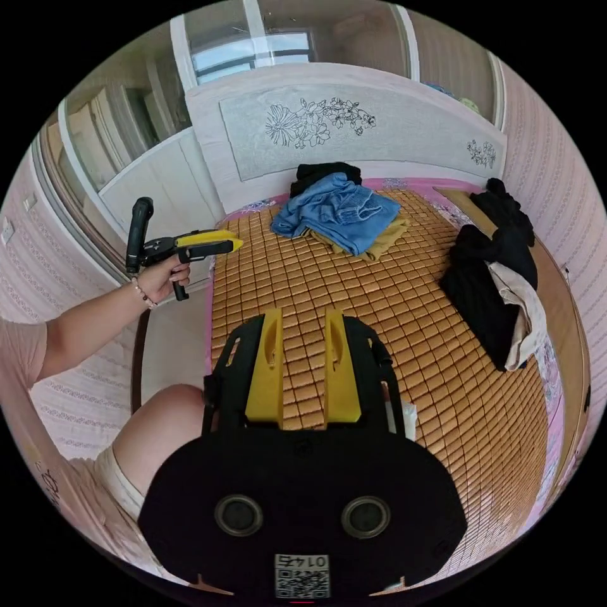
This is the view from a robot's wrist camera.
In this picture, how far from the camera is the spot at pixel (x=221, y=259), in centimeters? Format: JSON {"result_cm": 45.0}
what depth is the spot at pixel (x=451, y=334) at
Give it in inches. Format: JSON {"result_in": 11.2}
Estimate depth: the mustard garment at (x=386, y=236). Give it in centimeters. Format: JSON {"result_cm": 39.7}
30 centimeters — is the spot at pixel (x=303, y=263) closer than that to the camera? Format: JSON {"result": false}
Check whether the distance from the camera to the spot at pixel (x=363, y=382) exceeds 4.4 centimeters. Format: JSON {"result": true}
